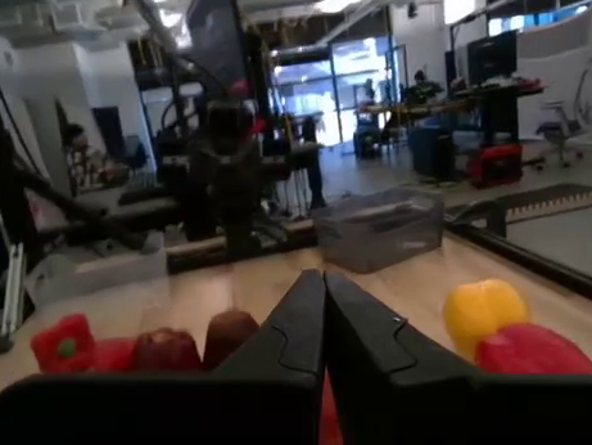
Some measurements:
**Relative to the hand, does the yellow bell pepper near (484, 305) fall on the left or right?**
Right

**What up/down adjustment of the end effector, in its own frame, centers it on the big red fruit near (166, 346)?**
Down: 17.4 centimetres

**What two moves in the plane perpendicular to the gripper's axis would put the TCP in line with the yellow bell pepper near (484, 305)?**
Right: 16.6 centimetres, down: 14.7 centimetres

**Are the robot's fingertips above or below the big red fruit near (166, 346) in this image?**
Above

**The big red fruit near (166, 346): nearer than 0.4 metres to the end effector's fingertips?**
Yes

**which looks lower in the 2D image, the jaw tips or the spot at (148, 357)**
The spot at (148, 357)

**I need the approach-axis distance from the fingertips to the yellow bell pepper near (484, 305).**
About 22.3 centimetres

